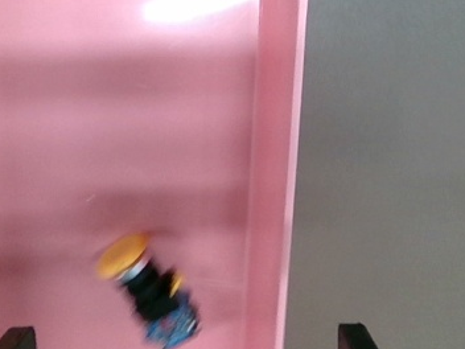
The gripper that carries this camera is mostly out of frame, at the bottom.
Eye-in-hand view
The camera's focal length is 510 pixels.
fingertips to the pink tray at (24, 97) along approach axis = 18 cm.
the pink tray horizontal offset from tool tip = Left by 12 cm.
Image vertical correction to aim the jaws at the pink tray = Up.
